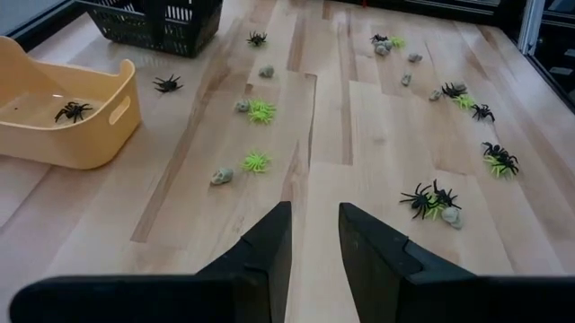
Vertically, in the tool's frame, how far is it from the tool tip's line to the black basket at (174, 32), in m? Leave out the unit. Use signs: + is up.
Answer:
0.086
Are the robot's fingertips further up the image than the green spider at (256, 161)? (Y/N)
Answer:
N
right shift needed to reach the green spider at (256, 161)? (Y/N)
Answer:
N
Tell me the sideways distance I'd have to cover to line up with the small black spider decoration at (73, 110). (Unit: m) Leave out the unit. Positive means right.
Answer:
-0.228
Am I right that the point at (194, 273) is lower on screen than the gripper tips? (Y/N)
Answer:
Y
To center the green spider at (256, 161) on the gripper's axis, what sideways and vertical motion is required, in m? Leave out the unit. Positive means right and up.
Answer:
[-0.043, -0.038]
